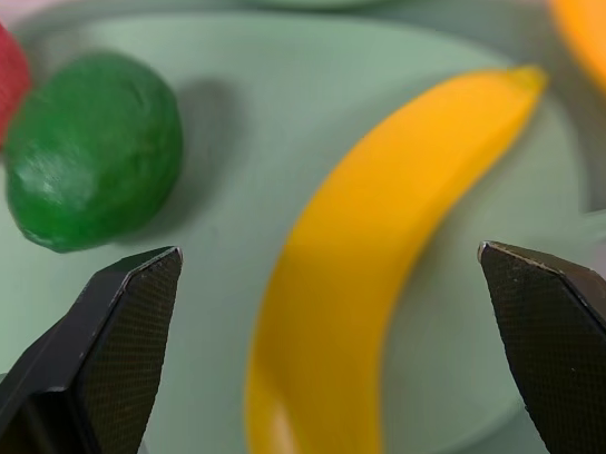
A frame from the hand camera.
Question: In a NumPy image array indexed as img[row, col] with row 0 at the top, is the row index of the green fruit at (94, 140) larger than that of the yellow banana?
Answer: no

Question: Sliding the camera sideways to centre the green fruit at (94, 140), which way should it move, left or right?
Answer: left

Question: Assuming x increases rightward, does the green fruit at (94, 140) have a smaller x-coordinate than the image's centre pixel?
Answer: yes

Question: Plotting raw top-origin pixel (x, y) centers on a standard y-up chart, which point sits nearer the chart's top, the green fruit at (94, 140) or the yellow banana?
Answer: the yellow banana

